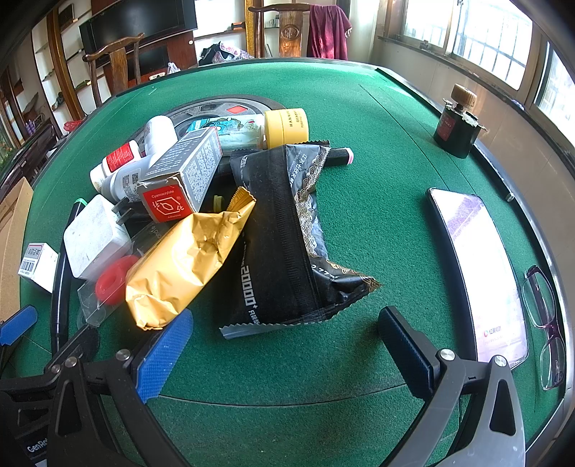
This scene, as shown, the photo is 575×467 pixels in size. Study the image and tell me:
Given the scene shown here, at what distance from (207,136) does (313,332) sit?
5.58 inches

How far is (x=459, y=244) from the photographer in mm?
126

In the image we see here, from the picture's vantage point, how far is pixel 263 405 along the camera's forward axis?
8.8 centimetres

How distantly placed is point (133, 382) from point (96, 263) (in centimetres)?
9.9

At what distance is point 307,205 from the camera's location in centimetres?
14.2

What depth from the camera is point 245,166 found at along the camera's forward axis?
11.8cm

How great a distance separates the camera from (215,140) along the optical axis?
0.153 meters

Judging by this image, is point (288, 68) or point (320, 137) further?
point (288, 68)

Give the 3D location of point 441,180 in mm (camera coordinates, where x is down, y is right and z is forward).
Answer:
(-65, 159, 179)

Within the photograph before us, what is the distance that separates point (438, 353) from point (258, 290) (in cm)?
8.0

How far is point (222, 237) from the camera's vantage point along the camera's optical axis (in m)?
0.090

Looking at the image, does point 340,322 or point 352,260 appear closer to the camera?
point 340,322

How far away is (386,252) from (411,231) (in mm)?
31

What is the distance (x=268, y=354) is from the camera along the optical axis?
0.103 m

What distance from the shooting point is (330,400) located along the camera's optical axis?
0.089 metres

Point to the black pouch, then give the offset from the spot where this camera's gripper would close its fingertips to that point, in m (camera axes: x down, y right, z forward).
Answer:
(283, 236), offset (-0.040, -0.002, -0.035)

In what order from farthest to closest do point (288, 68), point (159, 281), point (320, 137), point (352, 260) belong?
point (288, 68) → point (320, 137) → point (352, 260) → point (159, 281)

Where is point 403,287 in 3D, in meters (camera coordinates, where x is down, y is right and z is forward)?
(0.027, 0.073, 0.121)
